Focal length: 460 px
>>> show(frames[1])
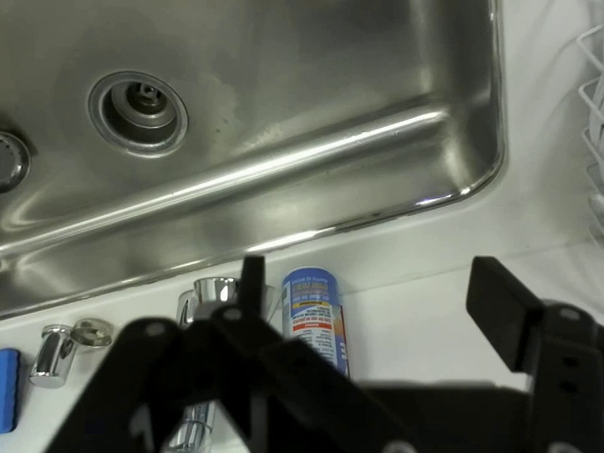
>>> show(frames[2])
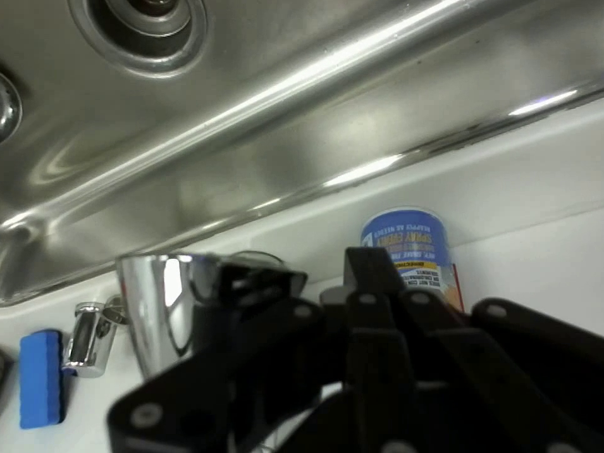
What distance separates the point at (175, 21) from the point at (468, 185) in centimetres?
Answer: 28.4 centimetres.
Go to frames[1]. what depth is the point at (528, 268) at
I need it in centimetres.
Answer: 51.0 centimetres.
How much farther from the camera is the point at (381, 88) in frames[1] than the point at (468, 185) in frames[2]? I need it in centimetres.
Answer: 18.8 centimetres.
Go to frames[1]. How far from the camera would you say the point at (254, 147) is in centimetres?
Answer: 57.5 centimetres.
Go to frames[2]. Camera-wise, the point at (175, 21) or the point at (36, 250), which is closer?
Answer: The point at (175, 21).
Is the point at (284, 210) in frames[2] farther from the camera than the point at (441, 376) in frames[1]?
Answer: No.
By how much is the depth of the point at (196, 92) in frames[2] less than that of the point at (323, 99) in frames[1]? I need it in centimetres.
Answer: 9.0 centimetres.
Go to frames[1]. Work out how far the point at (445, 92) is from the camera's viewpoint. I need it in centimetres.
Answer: 50.7 centimetres.
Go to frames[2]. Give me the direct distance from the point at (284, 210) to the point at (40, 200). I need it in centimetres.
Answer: 35.2 centimetres.
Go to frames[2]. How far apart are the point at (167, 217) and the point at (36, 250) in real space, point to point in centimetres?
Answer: 21.7 centimetres.
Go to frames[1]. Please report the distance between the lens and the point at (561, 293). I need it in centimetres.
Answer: 48.5 centimetres.
